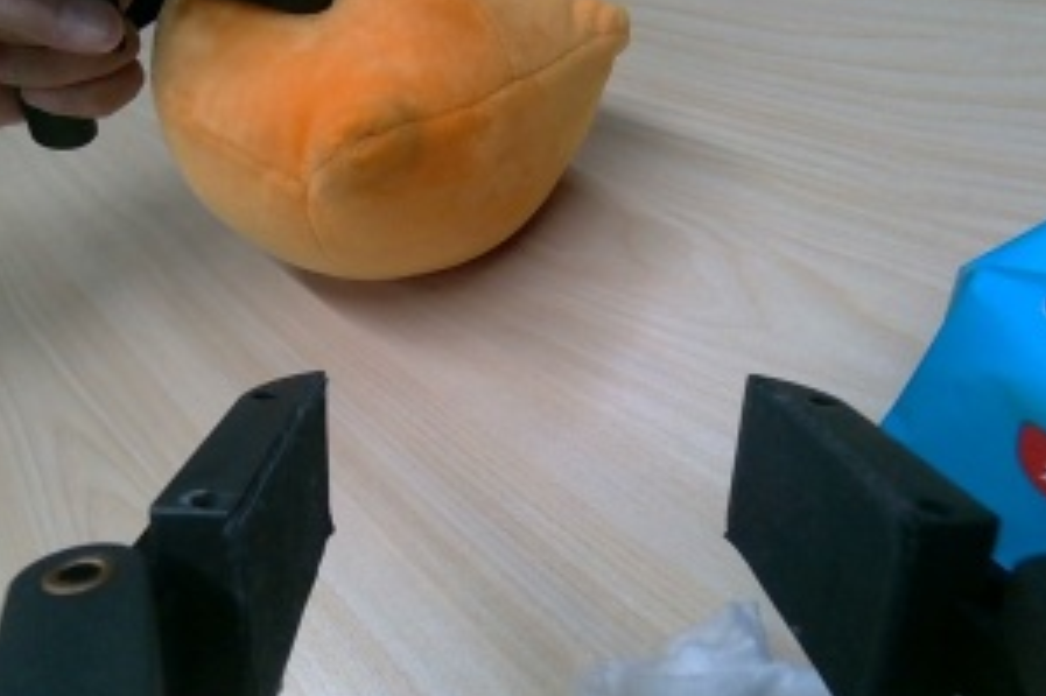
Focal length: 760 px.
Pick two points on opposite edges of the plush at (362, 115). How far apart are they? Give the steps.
True span ~ 12.6 cm
Edges: (159, 115), (592, 115)
Apparent span = 592 - 159 = 433 px
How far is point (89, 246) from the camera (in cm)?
35.6
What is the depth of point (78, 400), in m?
0.278
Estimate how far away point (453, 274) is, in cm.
25.7
